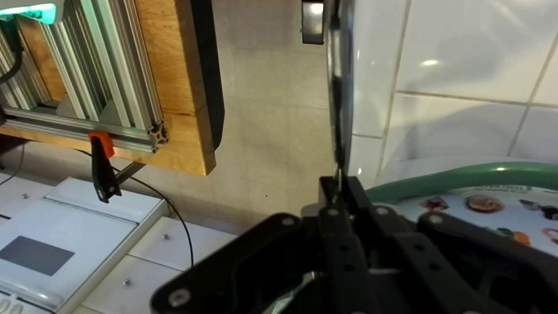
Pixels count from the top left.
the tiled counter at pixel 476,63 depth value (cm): 26
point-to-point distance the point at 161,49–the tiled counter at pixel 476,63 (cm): 33
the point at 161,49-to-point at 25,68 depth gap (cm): 8
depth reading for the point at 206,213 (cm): 206
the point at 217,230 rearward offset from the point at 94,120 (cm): 149
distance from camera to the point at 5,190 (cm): 226
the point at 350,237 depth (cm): 10
